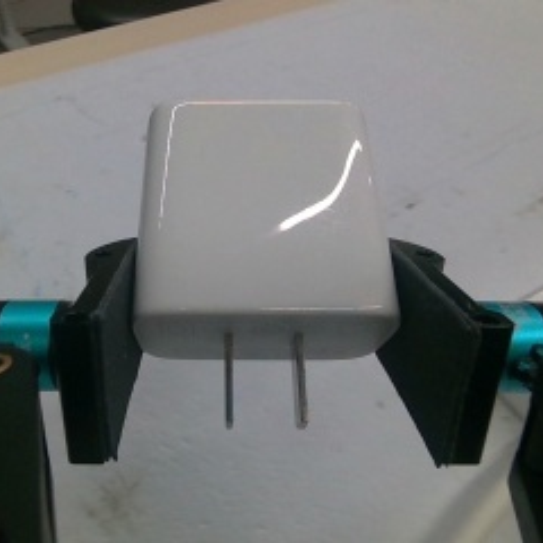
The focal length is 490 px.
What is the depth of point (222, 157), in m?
0.103
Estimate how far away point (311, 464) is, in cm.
17.0
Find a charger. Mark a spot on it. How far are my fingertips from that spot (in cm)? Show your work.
Where the fingertips would meet: pixel (257, 304), depth ~ 11.4 cm
Charger: pixel (265, 279), depth ~ 9.0 cm
Forward = object depth - fingertip depth = 9.0 - 11.4 = -2.4 cm
Right of the fingertips ~ 0.0 cm
Down from the fingertips ~ -0.6 cm
Total distance = sqrt(forward**2 + right**2 + down**2) = sqrt((-2.4)**2 + 0.0**2 + (-0.6)**2) = 2.5 cm
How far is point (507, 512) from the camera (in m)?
0.162
